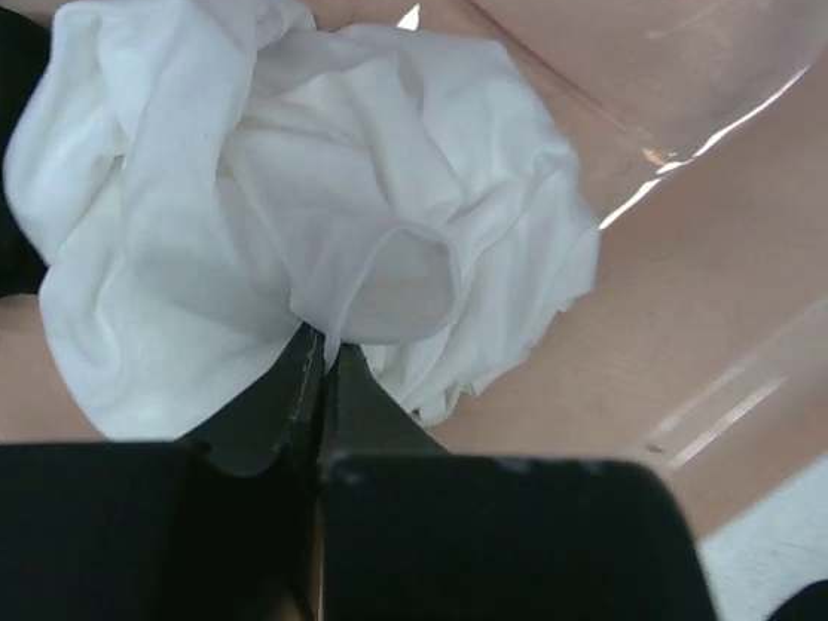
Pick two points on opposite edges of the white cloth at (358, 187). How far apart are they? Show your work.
Actual size ~ 15.8 cm
Endpoints: (13, 207), (575, 175)
Size in pixels = sqrt((575 - 13)**2 + (207 - 175)**2) = 563 px
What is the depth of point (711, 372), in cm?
25.8
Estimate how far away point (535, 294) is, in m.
0.18
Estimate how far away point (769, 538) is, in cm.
29.4
